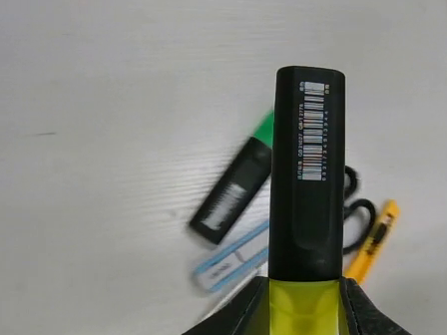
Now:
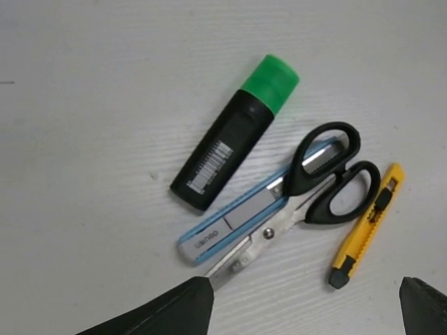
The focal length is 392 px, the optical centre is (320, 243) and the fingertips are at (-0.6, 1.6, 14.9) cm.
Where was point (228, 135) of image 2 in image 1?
[241, 177]
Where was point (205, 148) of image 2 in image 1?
[219, 189]
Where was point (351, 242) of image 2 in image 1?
[351, 272]
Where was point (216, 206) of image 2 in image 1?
[228, 241]
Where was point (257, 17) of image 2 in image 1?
[266, 72]
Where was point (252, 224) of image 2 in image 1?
[261, 258]
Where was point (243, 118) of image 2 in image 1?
[253, 162]
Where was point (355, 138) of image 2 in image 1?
[354, 178]
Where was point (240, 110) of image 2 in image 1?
[251, 155]
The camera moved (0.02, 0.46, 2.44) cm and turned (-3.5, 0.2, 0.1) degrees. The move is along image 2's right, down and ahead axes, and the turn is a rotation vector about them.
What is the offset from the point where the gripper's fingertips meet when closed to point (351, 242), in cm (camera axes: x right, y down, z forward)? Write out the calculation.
In image 1: (351, 272)
Lens distortion: small
With the camera's turn undone = (351, 272) rotated by (3.5, -0.2, -0.1) degrees = (350, 248)
Shift in y = 248 - 242 = 6 px, too small to triangulate
Depth by eye ~ 25.6 cm
Right of the camera = (x - centre x) * depth / focal length = (351 - 320) * 25.6 / 392 = 2.0 cm
Down from the camera = (y - centre y) * depth / focal length = (242 - 243) * 25.6 / 392 = -0.1 cm
Offset = (right, down, depth) - fingertips = (2.0, -0.1, 25.6) - (-0.6, 1.6, 14.9) = (2.6, -1.7, 10.7) cm
Would closing now pinch that exact spot? no
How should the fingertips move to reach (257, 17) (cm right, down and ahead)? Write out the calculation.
In image 1: (266, 72)
Lens distortion: small
With the camera's turn undone = (266, 72) rotated by (3.5, -0.2, -0.1) degrees = (263, 43)
Shift in y = 43 - 17 = 26 px
Pixels from centre = 43 - 243 = -200 px
Depth = (focal length * move down - pixels from centre * move ahead) / shift = (392 * 0.46 - (-200) * 2.44) / 26 = (180.32 - (-488)) / 26 = 668.32 / 26 = 25.7 cm
Right of the camera ~ -4.1 cm
Down from the camera ~ -15.0 cm
Offset = (right, down, depth) - fingertips = (-4.1, -15.0, 25.7) - (-0.6, 1.6, 14.9) = (-3.5, -16.6, 10.8) cm
Would closing now pinch that exact spot? no
